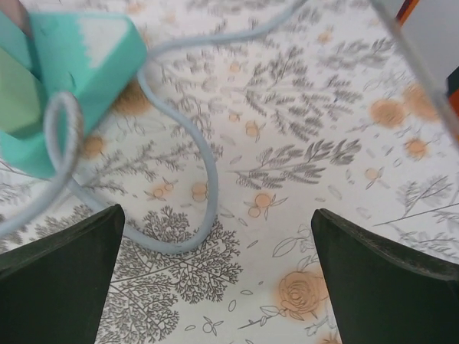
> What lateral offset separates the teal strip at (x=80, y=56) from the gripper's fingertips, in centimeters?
left by 10.1
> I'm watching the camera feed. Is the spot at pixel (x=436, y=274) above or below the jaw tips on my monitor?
Below
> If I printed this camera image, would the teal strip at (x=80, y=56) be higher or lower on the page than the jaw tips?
Higher
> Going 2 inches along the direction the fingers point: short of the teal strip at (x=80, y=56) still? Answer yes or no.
Yes
